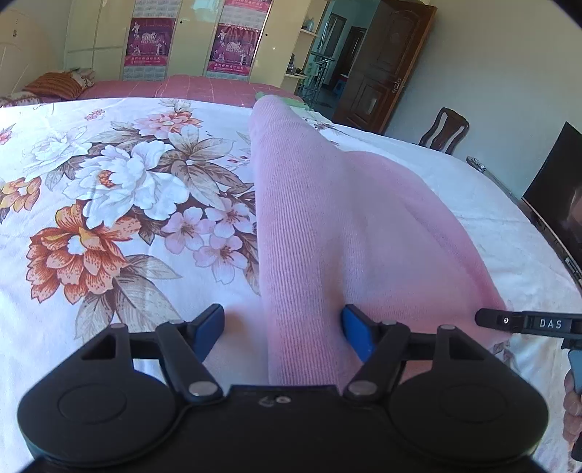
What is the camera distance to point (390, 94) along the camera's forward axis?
8.135 feet

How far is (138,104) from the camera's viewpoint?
0.339 m

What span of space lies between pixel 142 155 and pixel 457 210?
472 millimetres

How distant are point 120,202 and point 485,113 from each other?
2639 millimetres

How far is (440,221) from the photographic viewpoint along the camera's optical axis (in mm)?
214

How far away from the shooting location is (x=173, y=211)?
0.205 metres

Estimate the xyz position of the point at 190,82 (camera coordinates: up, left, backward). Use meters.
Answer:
(1.007, 0.578, -1.371)

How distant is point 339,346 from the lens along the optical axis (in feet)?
0.418

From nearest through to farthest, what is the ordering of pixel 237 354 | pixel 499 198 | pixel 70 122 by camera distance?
pixel 237 354
pixel 70 122
pixel 499 198

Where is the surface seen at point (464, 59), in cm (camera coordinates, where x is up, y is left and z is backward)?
(179.2, -171.6, -167.5)

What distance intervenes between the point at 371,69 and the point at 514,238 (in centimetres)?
312.6

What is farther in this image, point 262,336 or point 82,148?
point 82,148

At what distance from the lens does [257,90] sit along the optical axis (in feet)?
5.142

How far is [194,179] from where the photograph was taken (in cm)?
24.4

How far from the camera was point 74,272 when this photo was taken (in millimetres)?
138

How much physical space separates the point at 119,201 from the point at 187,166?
8.4cm

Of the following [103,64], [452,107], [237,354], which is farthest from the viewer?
[452,107]

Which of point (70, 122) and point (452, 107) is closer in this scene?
point (70, 122)

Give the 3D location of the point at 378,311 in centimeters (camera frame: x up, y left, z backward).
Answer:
(-3.7, -5.4, -14.7)

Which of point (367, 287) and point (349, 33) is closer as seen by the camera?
point (367, 287)

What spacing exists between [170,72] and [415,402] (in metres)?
2.544

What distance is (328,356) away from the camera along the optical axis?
4.86 inches

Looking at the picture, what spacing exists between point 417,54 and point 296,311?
3116 millimetres
